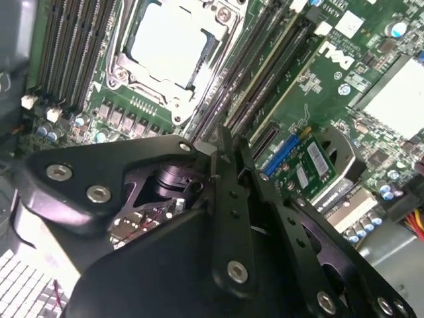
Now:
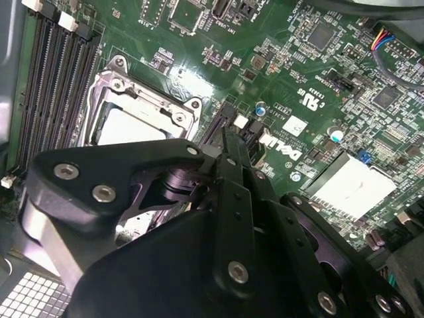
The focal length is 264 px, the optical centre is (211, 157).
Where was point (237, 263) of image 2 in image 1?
on the gripper
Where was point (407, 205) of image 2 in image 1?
out of view
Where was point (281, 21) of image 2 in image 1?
out of view
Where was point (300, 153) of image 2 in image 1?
[352, 60]
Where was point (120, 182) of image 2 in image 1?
on the gripper
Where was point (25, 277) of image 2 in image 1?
hidden
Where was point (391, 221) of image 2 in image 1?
out of view
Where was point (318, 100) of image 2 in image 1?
out of view
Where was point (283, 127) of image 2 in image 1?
[336, 27]
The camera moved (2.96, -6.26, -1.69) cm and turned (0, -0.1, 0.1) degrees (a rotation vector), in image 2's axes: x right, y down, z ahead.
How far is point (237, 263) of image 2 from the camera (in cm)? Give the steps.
Match in image 1: it moves with the camera, so can't triangulate
Depth by eye ≈ 6.7 cm
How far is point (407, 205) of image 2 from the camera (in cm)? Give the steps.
Match in image 1: out of view, so can't triangulate
Depth by eye ≈ 20.4 cm
